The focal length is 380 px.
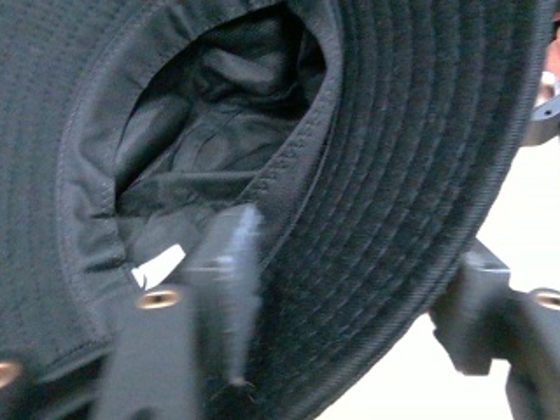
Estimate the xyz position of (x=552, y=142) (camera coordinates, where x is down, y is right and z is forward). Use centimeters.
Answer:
(-5.0, 20.1, 26.8)

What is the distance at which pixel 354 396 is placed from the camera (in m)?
0.18

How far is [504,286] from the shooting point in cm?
7.1

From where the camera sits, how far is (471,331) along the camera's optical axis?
7.3 cm

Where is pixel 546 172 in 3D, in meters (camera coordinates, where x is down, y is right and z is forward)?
(-0.026, 0.185, 0.253)

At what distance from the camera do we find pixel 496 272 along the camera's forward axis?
7.0 centimetres

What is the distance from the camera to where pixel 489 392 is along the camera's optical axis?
0.582 ft

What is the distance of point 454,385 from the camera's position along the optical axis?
18.0cm

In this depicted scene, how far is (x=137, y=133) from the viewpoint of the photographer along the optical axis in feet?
0.73

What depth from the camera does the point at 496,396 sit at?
177 millimetres

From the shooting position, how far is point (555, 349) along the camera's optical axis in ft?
0.17
